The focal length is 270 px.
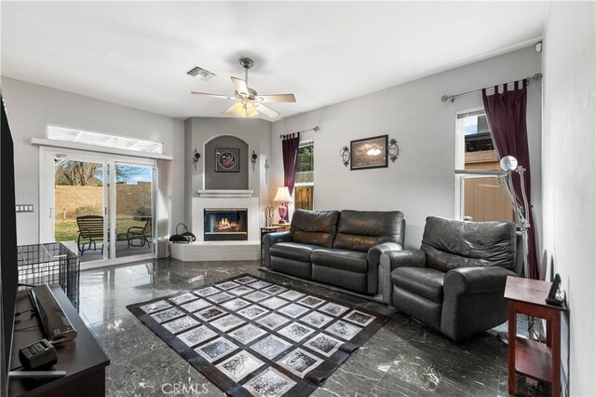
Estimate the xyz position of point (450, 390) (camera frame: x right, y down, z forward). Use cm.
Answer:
(97, 122, 173)

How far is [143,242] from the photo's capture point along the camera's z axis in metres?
5.35

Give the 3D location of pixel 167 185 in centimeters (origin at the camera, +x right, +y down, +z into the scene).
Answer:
(-267, -26, 554)

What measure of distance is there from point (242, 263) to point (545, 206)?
14.0 ft

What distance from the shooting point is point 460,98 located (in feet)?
11.3

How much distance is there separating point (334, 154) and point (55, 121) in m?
4.43

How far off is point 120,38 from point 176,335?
118 inches

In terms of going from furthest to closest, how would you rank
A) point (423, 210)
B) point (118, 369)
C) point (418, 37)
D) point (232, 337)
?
point (423, 210), point (418, 37), point (232, 337), point (118, 369)

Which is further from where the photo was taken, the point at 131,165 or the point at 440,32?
the point at 131,165

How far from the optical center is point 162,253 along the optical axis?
17.9 feet

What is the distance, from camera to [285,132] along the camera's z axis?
18.7 ft

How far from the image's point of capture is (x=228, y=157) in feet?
19.1

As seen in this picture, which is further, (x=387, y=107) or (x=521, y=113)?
(x=387, y=107)

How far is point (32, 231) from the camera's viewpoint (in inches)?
153

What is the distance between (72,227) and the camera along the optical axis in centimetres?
442

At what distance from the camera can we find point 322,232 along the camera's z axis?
4367 mm

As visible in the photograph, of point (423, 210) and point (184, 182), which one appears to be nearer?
point (423, 210)

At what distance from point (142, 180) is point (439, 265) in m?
5.25

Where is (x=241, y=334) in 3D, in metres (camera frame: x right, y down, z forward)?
(-0.50, 1.20, 2.41)

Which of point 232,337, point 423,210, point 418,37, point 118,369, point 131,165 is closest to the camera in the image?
point 118,369

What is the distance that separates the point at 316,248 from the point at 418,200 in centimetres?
160

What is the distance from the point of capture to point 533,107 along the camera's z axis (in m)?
2.91

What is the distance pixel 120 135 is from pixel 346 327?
16.0ft
